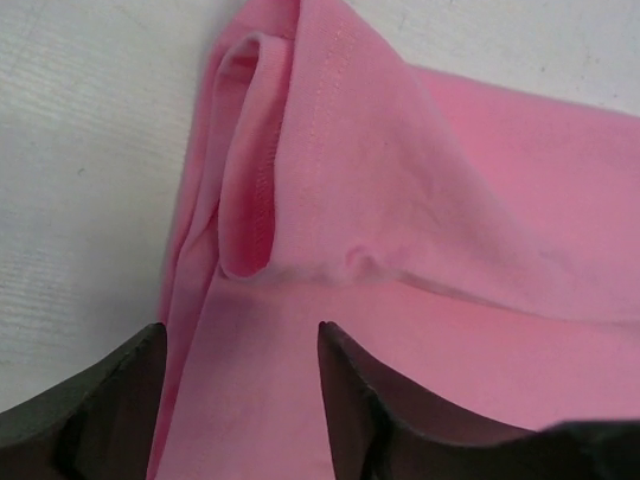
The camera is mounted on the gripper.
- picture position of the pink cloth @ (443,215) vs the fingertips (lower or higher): higher
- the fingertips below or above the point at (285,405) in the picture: above
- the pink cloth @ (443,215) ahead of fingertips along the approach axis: 4.2 cm
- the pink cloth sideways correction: right 7.3 cm
